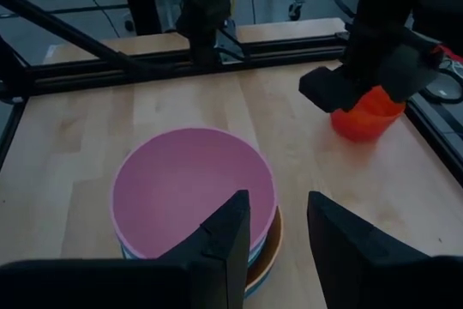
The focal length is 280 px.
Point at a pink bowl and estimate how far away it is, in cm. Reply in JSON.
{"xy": [181, 175], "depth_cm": 31.2}
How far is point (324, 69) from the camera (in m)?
0.363
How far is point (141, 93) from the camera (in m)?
0.565
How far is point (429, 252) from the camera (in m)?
0.380
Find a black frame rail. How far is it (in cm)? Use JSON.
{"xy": [17, 81], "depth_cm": 52.6}
